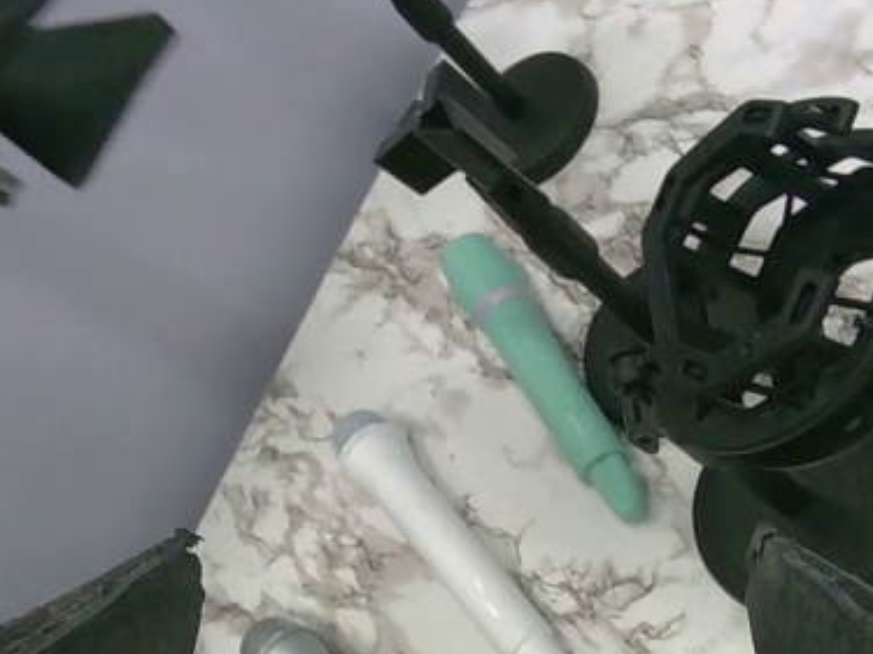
the white microphone located at <375, 457> distance along gripper axis: 11.2 inches
sideways alignment to the white microphone located at <375, 457>: Left 3.0 inches
